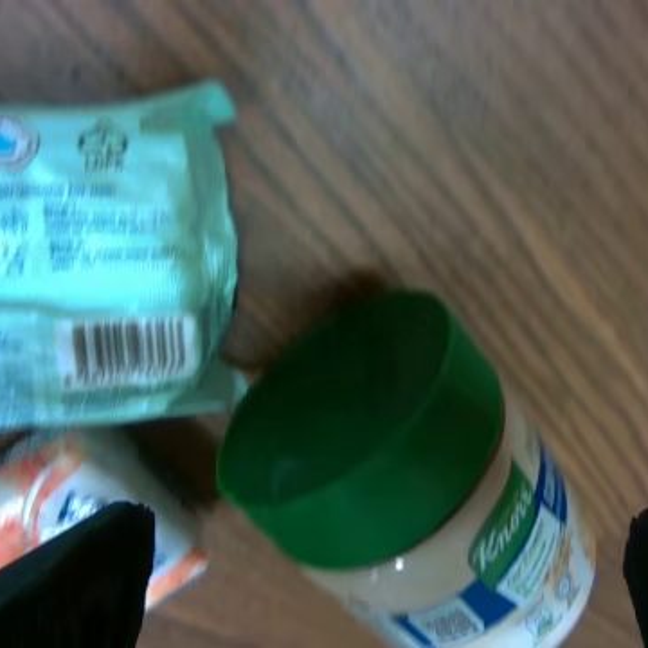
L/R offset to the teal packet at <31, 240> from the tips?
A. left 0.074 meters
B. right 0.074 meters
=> A. left 0.074 meters
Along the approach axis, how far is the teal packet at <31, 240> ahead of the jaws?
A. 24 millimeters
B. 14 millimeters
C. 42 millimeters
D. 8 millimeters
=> C. 42 millimeters
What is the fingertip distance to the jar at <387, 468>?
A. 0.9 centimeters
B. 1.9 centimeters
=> B. 1.9 centimeters
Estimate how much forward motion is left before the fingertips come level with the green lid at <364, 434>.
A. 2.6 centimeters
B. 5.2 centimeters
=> A. 2.6 centimeters
